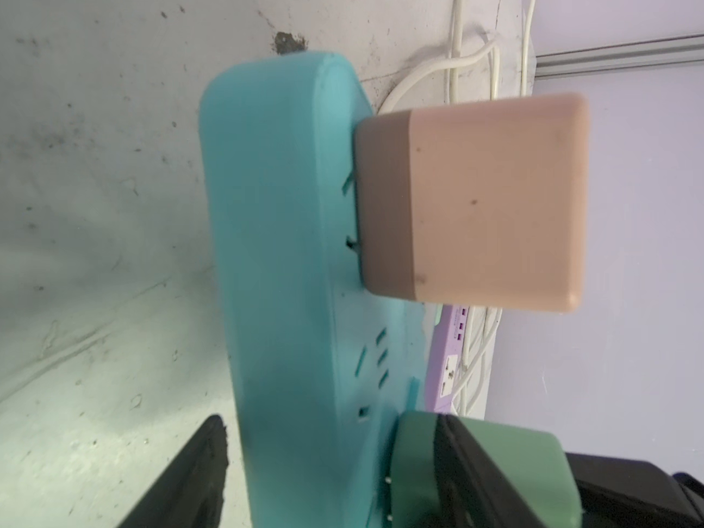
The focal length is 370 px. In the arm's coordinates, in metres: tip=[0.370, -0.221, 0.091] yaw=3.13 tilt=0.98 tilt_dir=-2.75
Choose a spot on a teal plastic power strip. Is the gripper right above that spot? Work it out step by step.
Teal plastic power strip: pixel (325, 346)
Going straight down, the gripper lands at: (334, 440)
Error right in the picture ≈ -0.010 m
Error up in the picture ≈ 0.029 m
Picture right, in the arm's axes = (cos(yaw), sin(yaw)) = (cos(3.13), sin(3.13)) = (-1.000, 0.012)
Picture up, in the arm's axes = (-sin(yaw), cos(yaw)) = (-0.012, -1.000)
Move = error right * picture right + error up * picture up = -0.010 * (-1.000, 0.012) + 0.029 * (-0.012, -1.000) = (0.010, -0.029) m
Goal = tip + move = (0.370, -0.221) + (0.010, -0.029) = (0.380, -0.250) m
Distance to move = sqrt(0.010^2 + (-0.029)^2) = 0.031 m
Lined up (within 0.02 m)? 0.031 >= 0.02, so no
